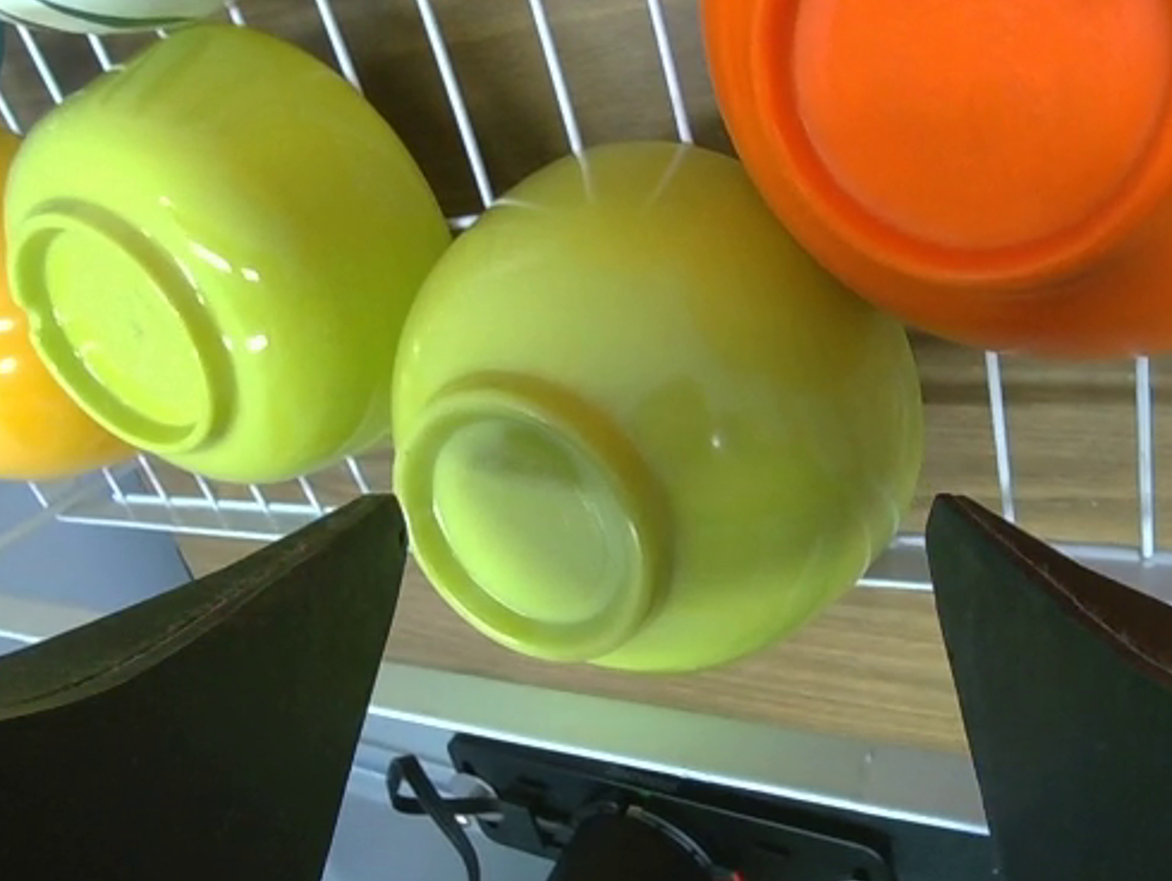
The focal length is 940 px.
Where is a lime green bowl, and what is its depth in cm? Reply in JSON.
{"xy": [661, 429], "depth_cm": 15.0}
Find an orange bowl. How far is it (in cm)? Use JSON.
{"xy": [1070, 77], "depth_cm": 9.2}
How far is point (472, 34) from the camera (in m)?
0.24
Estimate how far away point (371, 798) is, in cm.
48.2
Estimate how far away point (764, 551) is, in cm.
15.8
